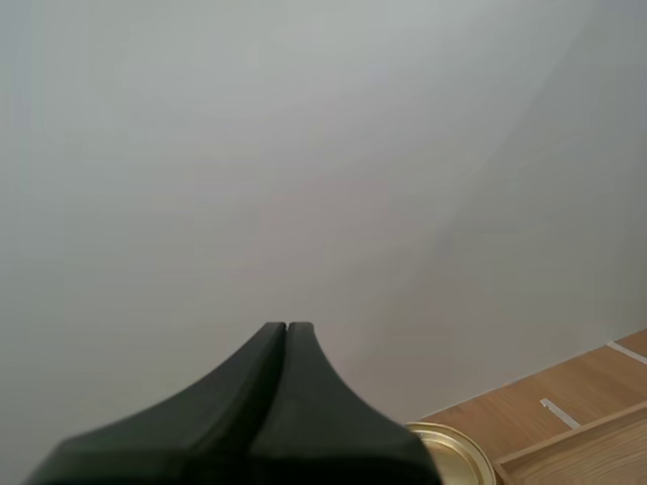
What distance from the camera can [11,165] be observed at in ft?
1.52

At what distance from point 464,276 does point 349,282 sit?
0.17 m

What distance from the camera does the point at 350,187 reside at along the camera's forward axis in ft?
1.76

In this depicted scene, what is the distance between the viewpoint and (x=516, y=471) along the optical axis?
450 mm

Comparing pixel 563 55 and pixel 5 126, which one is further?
pixel 563 55

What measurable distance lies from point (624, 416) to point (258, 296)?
469mm

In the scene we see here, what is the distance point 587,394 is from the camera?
53.9 centimetres

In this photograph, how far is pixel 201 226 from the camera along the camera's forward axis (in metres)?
0.51

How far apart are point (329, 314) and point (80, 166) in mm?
370

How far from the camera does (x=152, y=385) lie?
53.9 centimetres

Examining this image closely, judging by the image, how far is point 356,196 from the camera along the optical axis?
538 mm

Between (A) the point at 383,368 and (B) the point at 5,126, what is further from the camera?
(A) the point at 383,368

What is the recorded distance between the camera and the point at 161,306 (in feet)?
1.72

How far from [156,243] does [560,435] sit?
1.792ft

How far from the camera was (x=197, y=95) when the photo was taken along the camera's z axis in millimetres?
483

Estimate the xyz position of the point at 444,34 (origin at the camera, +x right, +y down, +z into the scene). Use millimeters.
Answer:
(155, -270, 522)

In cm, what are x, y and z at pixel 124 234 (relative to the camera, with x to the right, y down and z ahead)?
(-25.8, -0.3, 49.8)

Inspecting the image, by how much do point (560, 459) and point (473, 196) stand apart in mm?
338

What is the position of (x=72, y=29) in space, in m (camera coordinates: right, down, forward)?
(-0.294, -0.238, 0.448)

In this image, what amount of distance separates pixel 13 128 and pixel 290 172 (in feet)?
1.07
